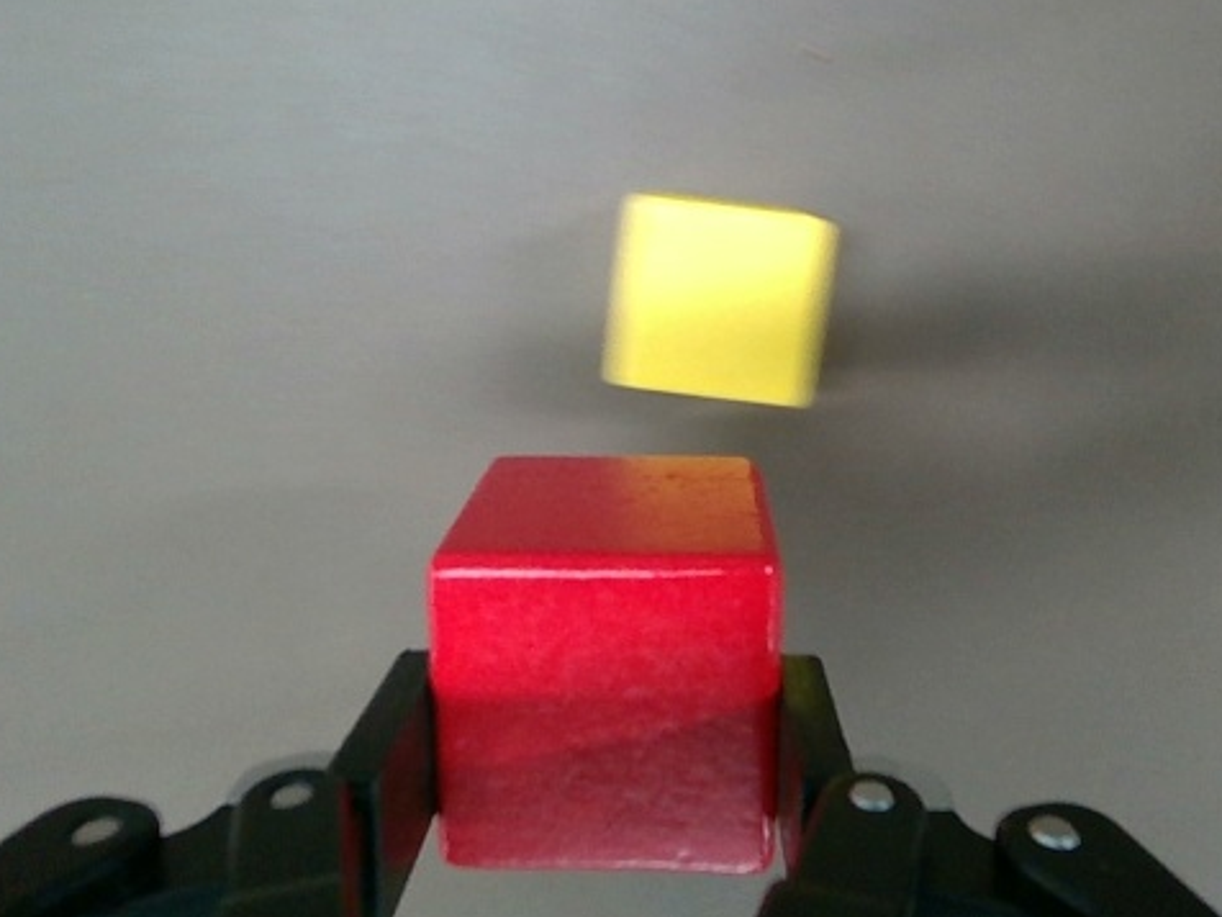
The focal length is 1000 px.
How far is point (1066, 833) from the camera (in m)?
0.104
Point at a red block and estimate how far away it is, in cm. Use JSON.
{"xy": [602, 586], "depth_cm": 14.2}
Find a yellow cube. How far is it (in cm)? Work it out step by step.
Location: (722, 286)
Opposite edges: (707, 397), (732, 203)
Size in pixels = √((732 - 707)² + (397 - 203)²) = 196 px
Real size ≈ 5.1 cm
Distance = focal length · real size / size in pixels = 1000 · 5.1 / 196 = 26.0 cm
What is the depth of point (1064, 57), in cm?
29.1
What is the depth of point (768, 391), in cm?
26.5
